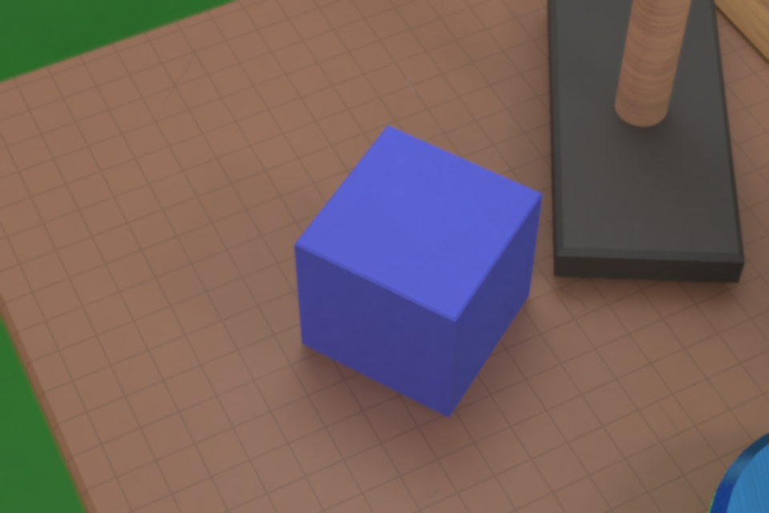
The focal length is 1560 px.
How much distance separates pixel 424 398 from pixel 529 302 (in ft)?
0.169

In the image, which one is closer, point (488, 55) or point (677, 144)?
point (677, 144)

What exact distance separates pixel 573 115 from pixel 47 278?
7.10 inches

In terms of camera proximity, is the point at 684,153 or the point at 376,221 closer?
the point at 376,221

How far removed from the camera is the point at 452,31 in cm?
56.7

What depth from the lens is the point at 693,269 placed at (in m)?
0.490

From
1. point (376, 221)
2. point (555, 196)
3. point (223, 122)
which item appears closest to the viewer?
point (376, 221)

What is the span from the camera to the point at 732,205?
497mm

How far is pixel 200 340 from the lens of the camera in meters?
0.487

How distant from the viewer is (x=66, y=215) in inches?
20.31

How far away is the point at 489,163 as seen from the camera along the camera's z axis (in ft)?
1.737

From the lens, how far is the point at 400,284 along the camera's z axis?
43.5 cm

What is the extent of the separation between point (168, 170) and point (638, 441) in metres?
0.182

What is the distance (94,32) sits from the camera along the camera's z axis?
1.424m

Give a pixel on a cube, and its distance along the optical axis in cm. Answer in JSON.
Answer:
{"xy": [416, 268], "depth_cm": 43.8}

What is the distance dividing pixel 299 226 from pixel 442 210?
0.253 ft

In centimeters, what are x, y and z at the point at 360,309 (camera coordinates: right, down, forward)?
(-0.7, 1.5, 45.1)

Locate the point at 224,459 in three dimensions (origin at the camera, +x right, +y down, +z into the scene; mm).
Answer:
(-47, 60, 461)
